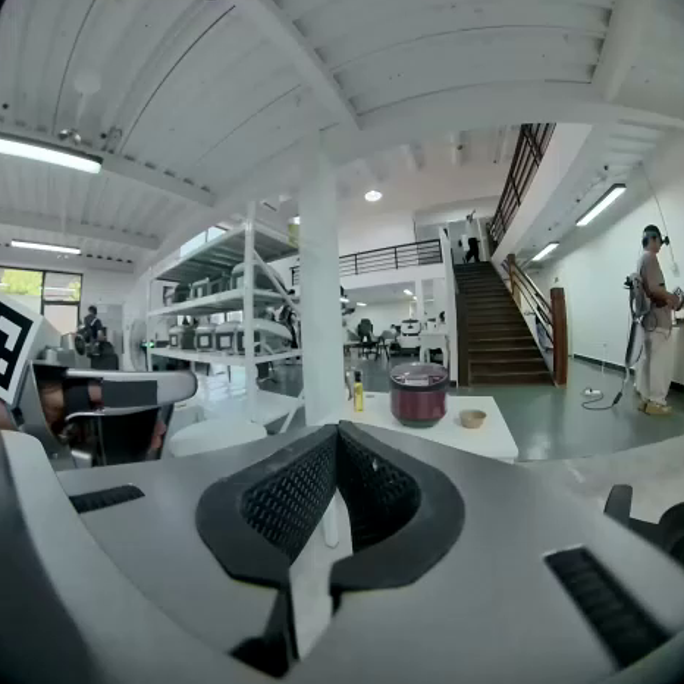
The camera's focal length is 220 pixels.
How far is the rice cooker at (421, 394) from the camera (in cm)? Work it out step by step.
Physical size: about 21.7 cm
Opposite edges: (389, 394), (445, 394)
Size in pixels = 445 - 389 = 56 px
Distance from the camera = focal length * physical size / size in pixels = 220 * 21.7 / 56 = 85.2 cm
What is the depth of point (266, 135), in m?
1.597
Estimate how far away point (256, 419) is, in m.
1.198
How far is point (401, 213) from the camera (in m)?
7.477
